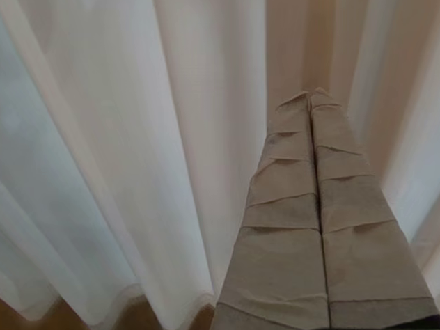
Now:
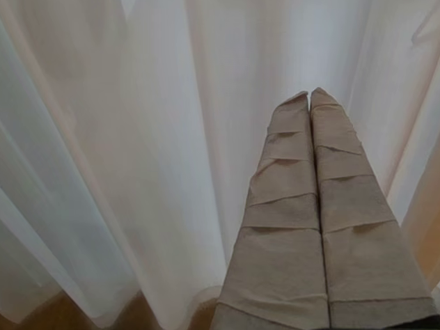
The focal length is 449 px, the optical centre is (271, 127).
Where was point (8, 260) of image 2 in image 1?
out of view
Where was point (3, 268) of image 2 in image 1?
out of view
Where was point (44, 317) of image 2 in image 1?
out of view
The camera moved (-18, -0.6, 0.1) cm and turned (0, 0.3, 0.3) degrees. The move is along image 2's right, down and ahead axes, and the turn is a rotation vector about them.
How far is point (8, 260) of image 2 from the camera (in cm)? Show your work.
Same point in image 1: out of view, so can't triangulate
Depth by eye ≈ 99.8 cm
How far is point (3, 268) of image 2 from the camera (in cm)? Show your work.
Same point in image 1: out of view, so can't triangulate
Depth by eye ≈ 100.6 cm
